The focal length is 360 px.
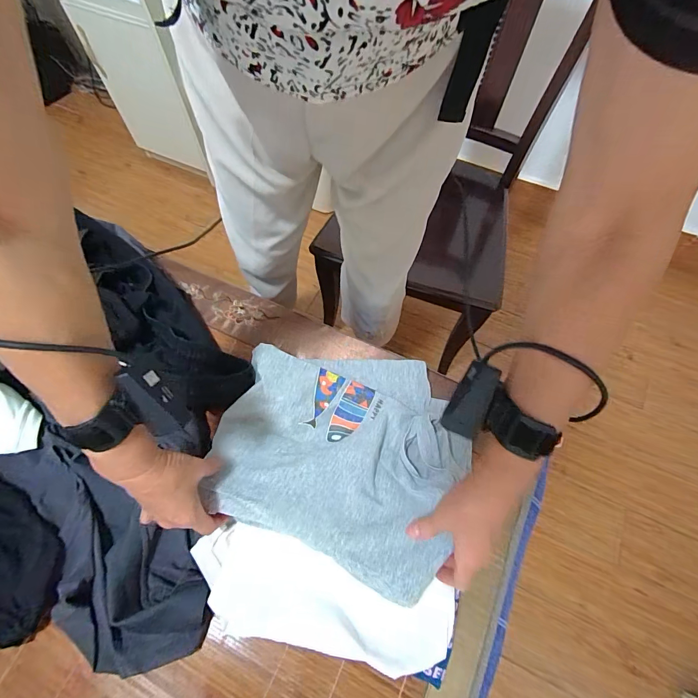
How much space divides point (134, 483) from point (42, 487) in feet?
0.887

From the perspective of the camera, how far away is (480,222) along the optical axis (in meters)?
1.085

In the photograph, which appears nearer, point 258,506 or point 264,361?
point 258,506

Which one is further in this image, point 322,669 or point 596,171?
point 322,669

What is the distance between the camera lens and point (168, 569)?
464 millimetres

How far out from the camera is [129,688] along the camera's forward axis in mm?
422

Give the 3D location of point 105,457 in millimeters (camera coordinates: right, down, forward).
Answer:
(-217, 97, 325)

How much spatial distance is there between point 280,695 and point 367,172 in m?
0.645

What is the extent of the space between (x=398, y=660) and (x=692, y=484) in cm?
115.3

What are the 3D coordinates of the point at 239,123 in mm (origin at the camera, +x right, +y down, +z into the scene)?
(-139, -287, 465)

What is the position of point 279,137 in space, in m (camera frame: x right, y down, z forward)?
(-0.084, -0.256, 0.442)

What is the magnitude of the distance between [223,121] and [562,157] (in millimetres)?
1068

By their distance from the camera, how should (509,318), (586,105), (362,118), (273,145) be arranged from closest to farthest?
1. (586,105)
2. (362,118)
3. (273,145)
4. (509,318)

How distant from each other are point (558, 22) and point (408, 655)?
40.90 inches

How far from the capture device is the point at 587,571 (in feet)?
3.138

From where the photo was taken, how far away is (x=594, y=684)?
2.738ft

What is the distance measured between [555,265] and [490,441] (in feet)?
0.531

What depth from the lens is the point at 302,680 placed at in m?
0.426

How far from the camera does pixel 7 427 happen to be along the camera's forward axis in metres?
0.512

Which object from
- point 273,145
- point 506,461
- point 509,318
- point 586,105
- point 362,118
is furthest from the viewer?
point 509,318

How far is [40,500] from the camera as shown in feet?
1.607

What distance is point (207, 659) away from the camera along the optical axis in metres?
0.432

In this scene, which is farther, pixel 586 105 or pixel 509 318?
pixel 509 318
